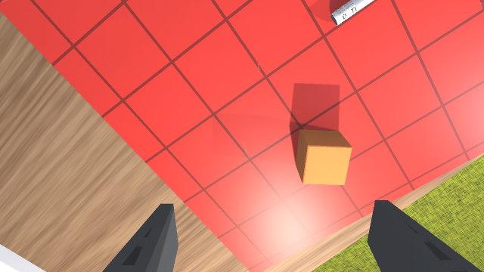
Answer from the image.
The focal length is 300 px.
The forward distance from the fingertips along the tool axis to the block is 148 millimetres.
The arm's lateral step to align the jaws with the block is 59 millimetres to the right.
In the tool frame, the up-or-down offset from the tool line to the battery is 63 millimetres up.
